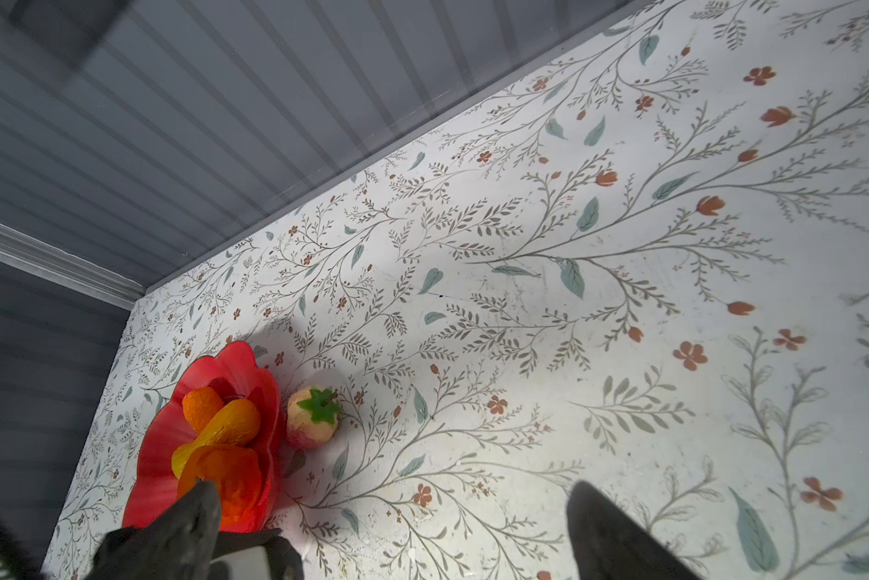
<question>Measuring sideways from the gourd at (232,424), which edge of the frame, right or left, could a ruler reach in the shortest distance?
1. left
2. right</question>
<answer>1</answer>
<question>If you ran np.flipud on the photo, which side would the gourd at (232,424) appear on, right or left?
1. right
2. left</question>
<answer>2</answer>
